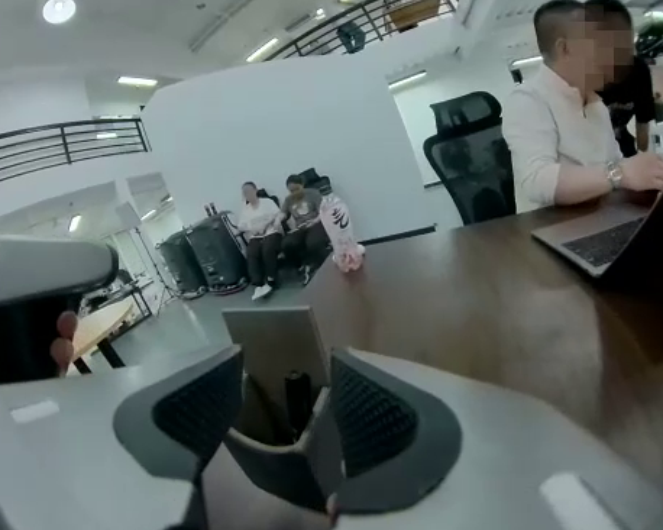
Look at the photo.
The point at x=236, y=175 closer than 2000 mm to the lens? no
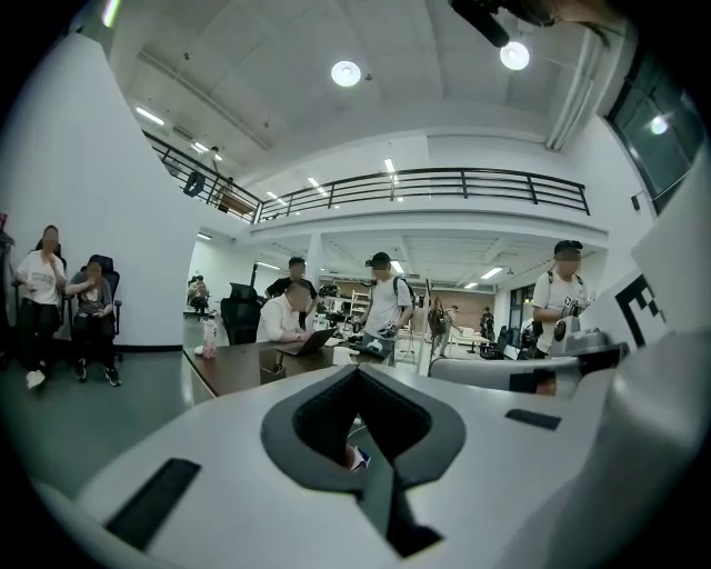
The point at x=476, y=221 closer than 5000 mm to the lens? yes
